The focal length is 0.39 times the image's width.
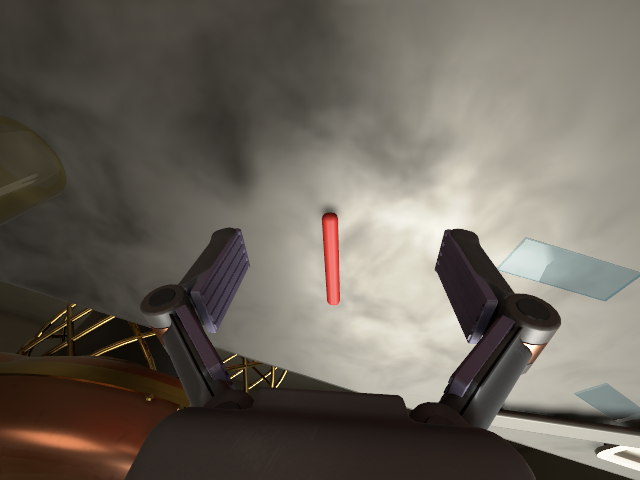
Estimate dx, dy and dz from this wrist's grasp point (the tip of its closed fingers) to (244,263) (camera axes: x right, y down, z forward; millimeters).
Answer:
(-49, 8, 3)

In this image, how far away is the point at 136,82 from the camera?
134 millimetres

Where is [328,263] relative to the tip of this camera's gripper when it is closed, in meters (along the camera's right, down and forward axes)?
(-0.004, 0.012, 0.045)

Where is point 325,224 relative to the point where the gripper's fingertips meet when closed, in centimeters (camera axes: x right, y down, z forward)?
(-0.6, -1.3, 2.8)

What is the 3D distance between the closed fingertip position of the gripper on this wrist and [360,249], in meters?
0.049

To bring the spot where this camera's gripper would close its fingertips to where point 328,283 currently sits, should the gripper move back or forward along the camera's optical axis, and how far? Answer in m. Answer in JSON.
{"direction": "forward", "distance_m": 0.056}

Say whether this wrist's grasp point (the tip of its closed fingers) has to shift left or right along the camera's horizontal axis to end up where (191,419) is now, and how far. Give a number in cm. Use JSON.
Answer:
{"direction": "left", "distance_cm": 3.4}

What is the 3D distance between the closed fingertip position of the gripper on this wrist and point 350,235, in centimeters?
4.2

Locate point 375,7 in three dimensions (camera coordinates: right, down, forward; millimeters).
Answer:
(23, -95, 110)

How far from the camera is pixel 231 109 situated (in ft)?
0.451

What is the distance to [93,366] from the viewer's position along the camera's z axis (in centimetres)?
29.2

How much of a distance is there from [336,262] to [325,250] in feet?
0.040

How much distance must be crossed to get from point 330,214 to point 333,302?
7.4cm

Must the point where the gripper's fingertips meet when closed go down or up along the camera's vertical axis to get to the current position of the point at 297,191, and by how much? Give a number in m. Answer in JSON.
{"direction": "up", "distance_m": 0.033}

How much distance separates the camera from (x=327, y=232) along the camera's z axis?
0.166 m

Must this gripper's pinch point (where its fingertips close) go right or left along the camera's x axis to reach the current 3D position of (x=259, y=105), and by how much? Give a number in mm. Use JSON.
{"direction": "left", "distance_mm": 40}

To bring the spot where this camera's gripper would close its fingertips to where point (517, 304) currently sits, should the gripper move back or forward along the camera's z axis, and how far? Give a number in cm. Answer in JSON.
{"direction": "back", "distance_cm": 5.1}

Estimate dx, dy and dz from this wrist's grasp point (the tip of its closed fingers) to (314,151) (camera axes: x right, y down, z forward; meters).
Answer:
(-0.013, -0.052, 0.010)

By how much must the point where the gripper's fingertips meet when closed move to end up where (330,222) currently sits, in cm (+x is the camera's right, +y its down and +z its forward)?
(-0.3, -1.4, 2.6)
